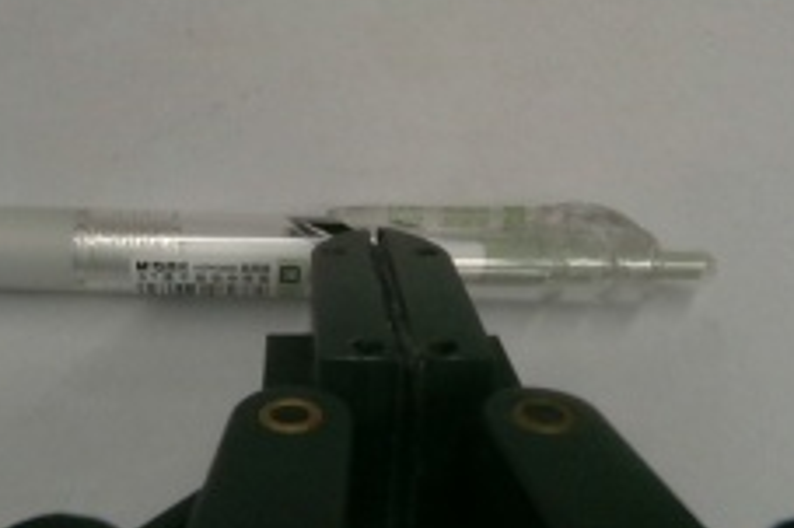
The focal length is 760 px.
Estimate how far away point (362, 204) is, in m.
0.123
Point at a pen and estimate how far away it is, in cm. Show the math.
Pixel: (568, 250)
Endpoints: (186, 293), (187, 213)
Size in pixels = sqrt((187 - 186)^2 + (293 - 213)^2) = 80 px
Physical size ≈ 1.2 cm
Distance from the camera = focal length * physical size / size in pixels = 760 * 1.2 / 80 = 11.4 cm
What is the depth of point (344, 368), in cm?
7.3
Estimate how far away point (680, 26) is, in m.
0.148
